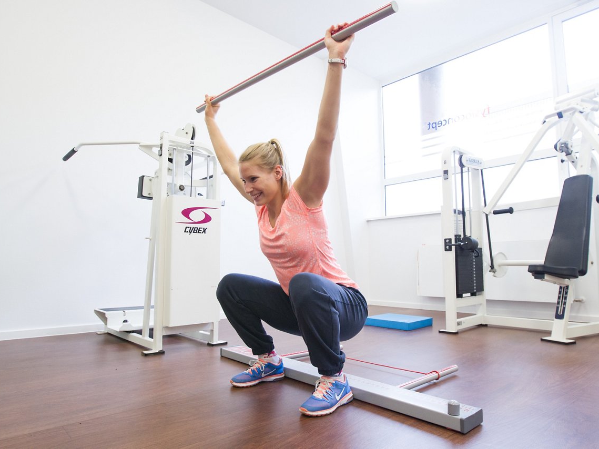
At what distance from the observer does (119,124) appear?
309cm

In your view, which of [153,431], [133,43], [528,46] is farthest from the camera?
[528,46]

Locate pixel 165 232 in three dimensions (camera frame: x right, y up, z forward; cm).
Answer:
(-73, -4, 222)

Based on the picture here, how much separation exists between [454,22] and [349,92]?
1.31 meters

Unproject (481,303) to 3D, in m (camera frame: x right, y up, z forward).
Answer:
(1.36, -0.59, 2.95)

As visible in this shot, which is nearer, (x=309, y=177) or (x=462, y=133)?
(x=309, y=177)

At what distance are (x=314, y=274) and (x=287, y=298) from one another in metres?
0.24

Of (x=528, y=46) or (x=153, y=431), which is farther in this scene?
(x=528, y=46)

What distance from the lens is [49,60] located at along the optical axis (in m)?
2.83

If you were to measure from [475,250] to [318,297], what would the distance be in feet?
6.80

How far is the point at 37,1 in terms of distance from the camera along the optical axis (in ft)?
9.22

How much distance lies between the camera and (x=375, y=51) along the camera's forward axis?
441cm

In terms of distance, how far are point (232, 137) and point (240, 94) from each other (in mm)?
427

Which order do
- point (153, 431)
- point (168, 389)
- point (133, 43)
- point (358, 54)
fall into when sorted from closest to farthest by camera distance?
point (153, 431) → point (168, 389) → point (133, 43) → point (358, 54)

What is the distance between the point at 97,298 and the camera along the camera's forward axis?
2.91 meters

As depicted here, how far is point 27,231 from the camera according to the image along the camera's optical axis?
268 centimetres

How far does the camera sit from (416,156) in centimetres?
459

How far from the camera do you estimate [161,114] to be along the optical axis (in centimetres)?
332

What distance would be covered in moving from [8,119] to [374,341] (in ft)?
8.97

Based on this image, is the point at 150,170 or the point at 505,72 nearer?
the point at 150,170

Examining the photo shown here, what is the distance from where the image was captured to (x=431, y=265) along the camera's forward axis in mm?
3879

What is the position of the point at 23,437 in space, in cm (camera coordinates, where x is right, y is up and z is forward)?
(-73, -56, 108)

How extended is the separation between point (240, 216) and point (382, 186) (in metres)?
2.01
